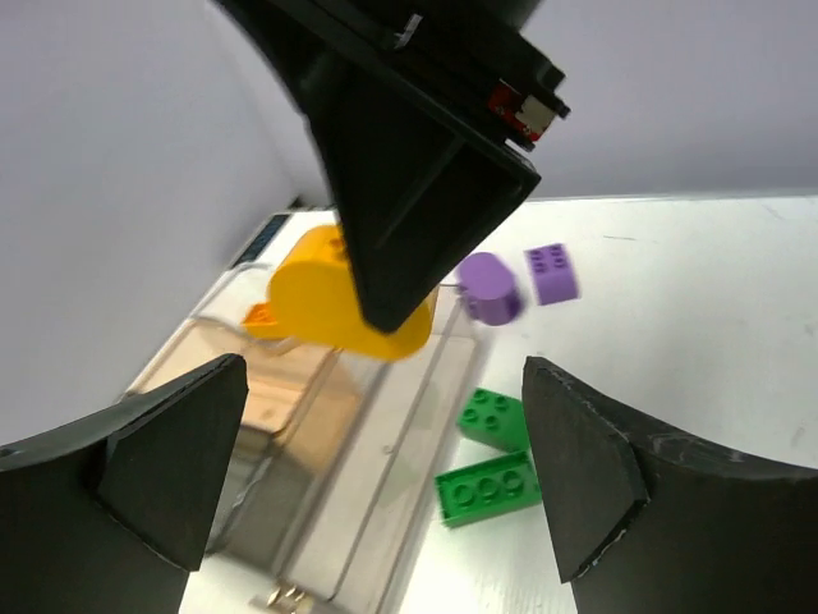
Q: Should the end effector go left or right so it's aligned with the yellow lego located at (311, 306)?
A: Left
